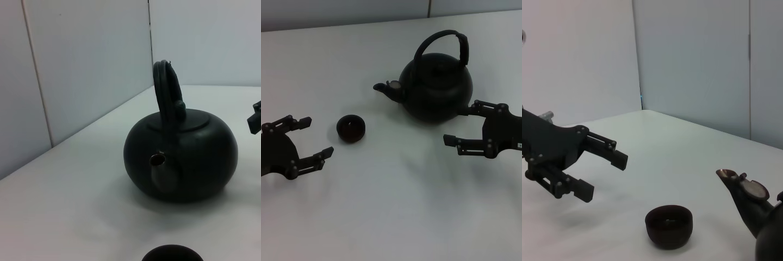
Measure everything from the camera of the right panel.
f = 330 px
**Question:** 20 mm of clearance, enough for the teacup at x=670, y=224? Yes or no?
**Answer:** No

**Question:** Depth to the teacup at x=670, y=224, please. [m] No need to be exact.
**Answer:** 0.37 m

